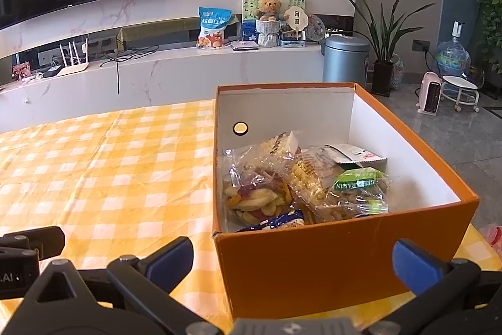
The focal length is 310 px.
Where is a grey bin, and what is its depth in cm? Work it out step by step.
Location: (346, 54)
Edge pixels: (324, 57), (368, 62)
Apparent size = sqrt((368 - 324)^2 + (62 - 57)^2) = 44 px
Physical size: about 23.9 cm
Distance = focal length * physical size / apparent size = 310 * 23.9 / 44 = 168.4 cm
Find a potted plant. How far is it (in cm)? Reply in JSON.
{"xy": [383, 37], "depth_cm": 182.9}
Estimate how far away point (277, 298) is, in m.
0.257
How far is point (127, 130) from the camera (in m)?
0.556
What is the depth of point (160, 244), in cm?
32.3
